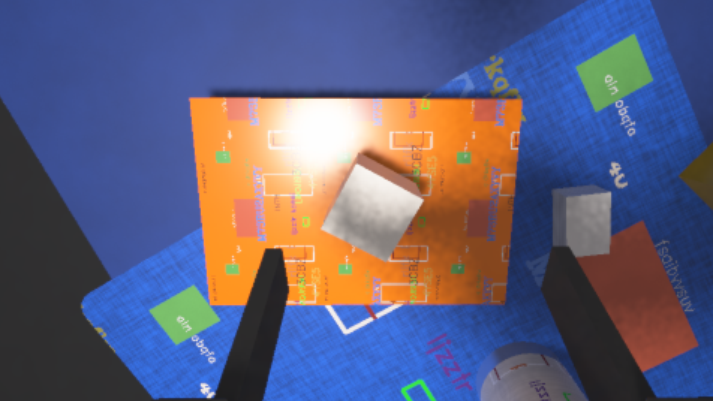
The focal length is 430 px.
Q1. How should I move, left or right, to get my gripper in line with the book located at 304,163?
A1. The lateral correction needed for the book located at 304,163 is to the left.

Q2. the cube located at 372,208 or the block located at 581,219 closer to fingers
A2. Relative to the fingertips, the closer of the cube located at 372,208 and the block located at 581,219 is the cube.

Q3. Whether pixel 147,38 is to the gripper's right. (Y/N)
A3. N

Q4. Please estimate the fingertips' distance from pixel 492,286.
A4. The separation between the fingertips and pixel 492,286 measures 15.9 centimeters.

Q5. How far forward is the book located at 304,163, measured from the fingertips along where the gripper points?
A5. The remaining forward travel before the fingers are even with the book located at 304,163 is 12.4 centimeters.

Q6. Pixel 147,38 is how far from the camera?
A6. Along the camera's viewing axis, pixel 147,38 is 26.5 centimeters out.

